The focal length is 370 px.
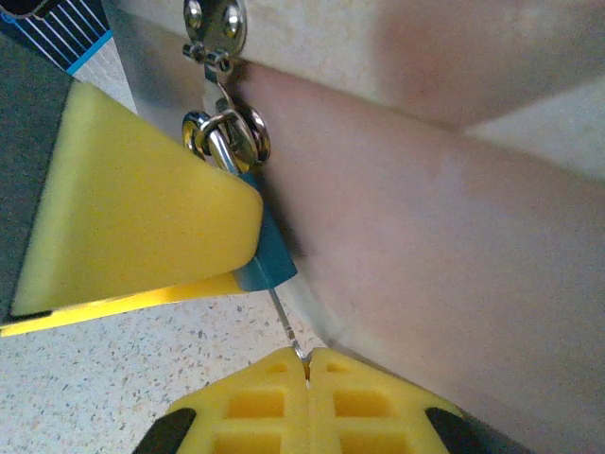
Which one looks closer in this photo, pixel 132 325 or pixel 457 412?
pixel 457 412

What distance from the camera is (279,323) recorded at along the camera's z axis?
0.633 ft

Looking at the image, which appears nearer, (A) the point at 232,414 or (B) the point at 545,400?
(B) the point at 545,400

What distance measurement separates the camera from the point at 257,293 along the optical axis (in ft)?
0.69

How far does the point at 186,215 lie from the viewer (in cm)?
6.3

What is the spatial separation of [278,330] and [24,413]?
0.573ft

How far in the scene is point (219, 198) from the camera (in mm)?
67

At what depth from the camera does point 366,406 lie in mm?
74

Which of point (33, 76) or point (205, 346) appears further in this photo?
point (205, 346)

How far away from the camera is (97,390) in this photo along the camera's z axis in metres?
0.21

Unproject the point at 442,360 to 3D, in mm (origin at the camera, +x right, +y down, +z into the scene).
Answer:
(23, 22, 62)

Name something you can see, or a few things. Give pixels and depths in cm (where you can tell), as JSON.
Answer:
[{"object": "padlock", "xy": [270, 261], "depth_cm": 7.8}, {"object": "table", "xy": [85, 388], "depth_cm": 21.9}, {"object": "latch plate", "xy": [216, 19], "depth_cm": 6.5}, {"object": "tin", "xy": [455, 236], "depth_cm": 4.7}, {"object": "key", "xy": [285, 322]}]

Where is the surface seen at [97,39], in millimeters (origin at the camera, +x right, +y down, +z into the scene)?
(-375, -348, 666)

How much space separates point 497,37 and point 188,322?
0.21 meters

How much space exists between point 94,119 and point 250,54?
0.03 meters

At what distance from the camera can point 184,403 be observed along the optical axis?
0.07 m

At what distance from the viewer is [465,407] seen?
0.210 feet

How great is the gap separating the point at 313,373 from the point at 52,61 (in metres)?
0.76
